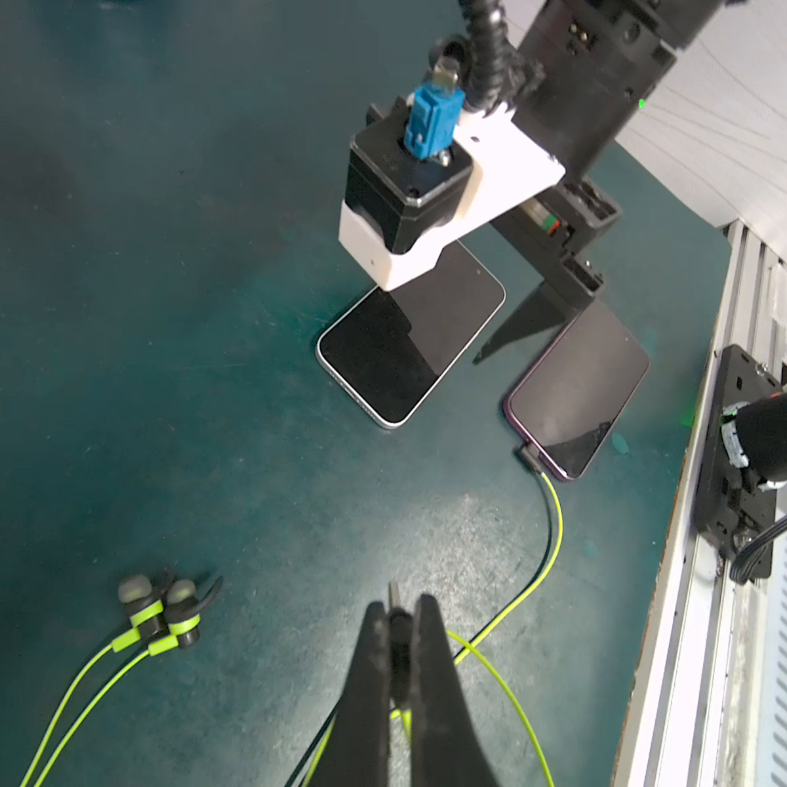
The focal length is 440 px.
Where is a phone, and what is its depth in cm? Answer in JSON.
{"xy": [568, 400], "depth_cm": 32.5}
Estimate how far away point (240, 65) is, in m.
0.329
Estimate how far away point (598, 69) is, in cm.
17.4
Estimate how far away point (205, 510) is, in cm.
21.7
